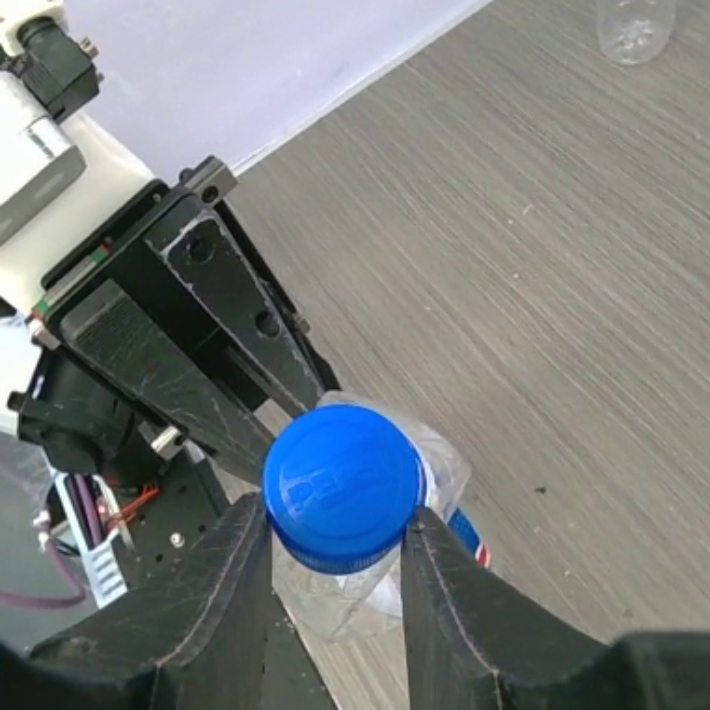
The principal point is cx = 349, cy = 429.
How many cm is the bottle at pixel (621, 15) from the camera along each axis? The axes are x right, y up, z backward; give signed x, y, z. (22.6, 34.4, -60.1)
